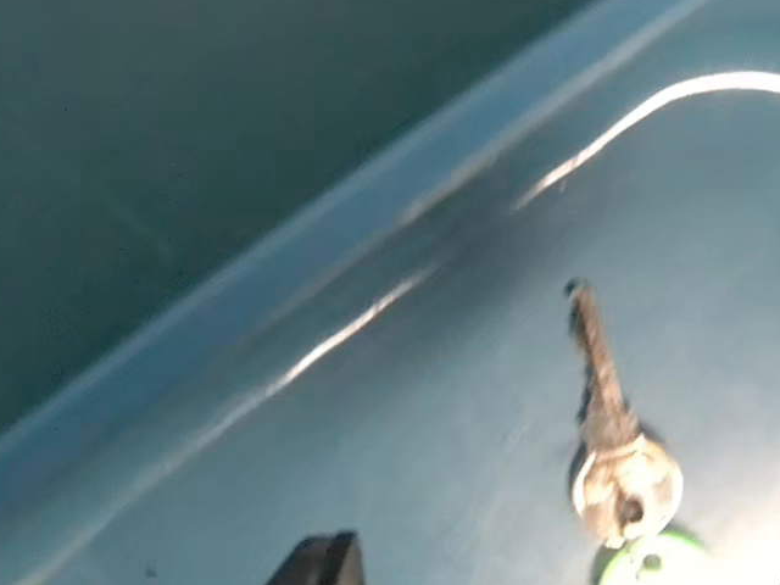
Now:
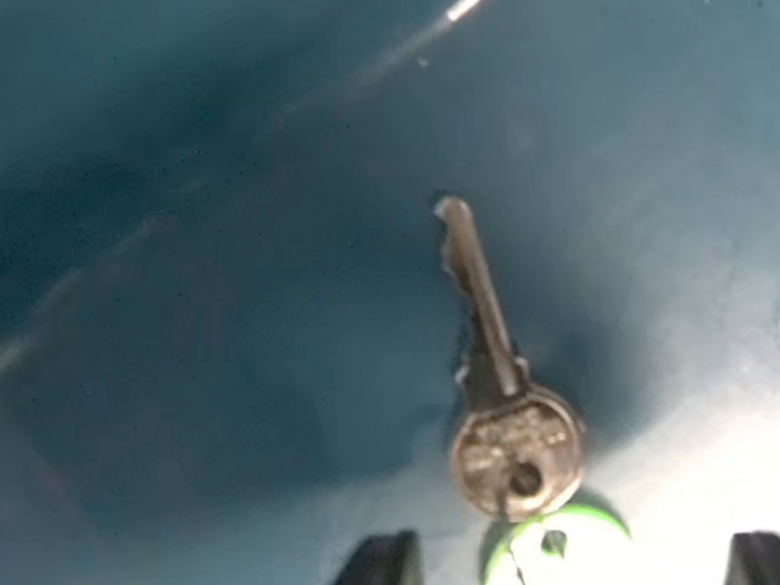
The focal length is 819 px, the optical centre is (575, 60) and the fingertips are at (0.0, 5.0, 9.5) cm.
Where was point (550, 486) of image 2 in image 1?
[650, 517]
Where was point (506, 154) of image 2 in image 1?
[622, 255]
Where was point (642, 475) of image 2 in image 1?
[721, 511]
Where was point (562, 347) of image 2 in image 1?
[659, 407]
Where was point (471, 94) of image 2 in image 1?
[596, 209]
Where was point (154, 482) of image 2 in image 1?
[351, 505]
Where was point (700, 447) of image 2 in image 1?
[765, 490]
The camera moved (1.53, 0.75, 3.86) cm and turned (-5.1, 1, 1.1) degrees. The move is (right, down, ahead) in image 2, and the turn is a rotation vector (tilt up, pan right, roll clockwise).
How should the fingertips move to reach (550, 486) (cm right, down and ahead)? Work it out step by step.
Match in image 1: (650, 517)
Lens distortion: small
With the camera's turn undone = (650, 517) rotated by (5.1, -1, -1.1) degrees = (640, 424)
Disparity in x = 640 − 550 = 90 px
Pixels from centre = 640 − 575 = 65 px
Depth = (focal length × move right − pixels from centre × move ahead) ÷ disparity = (819 × 1.53 − 65 × 3.86) ÷ 90 = (1253.07 − 250.9) ÷ 90 = 1002.17 ÷ 90 = 11.1 cm
Right of the camera ≈ -0.3 cm
Down from the camera ≈ 5.4 cm
From the fingertips = (right, down, depth) − fingertips = (-0.3, 5.4, 11.1) − (0.0, 5.0, 9.5) = (-0.3, 0.4, 1.6) cm
Between the fingers? maybe
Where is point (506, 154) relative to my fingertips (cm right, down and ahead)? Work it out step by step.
Match in image 1: (622, 255)
Lens distortion: small
With the camera's turn undone = (622, 255) rotated by (5.1, -1, -1.1) degrees = (610, 178)
Disparity in x = 610 − 506 = 104 px
Pixels from centre = 610 − 575 = 35 px
Depth = (focal length × move right − pixels from centre × move ahead) ÷ disparity = (819 × 1.53 − 35 × 3.86) ÷ 104 = (1253.07 − 135.1) ÷ 104 = 1117.97 ÷ 104 = 10.7 cm
Right of the camera = (x − centre x) × depth ÷ focal length = (506 − 575) × 10.7 ÷ 819 = -0.9 cm
Down from the camera = (y − centre y) × depth ÷ focal length = (154 − 60) × 10.7 ÷ 819 = 1.2 cm
From the fingertips = (right, down, depth) − fingertips = (-0.9, 1.2, 10.7) − (0.0, 5.0, 9.5) = (-0.9, -3.8, 1.2) cm
Between the fingers? no
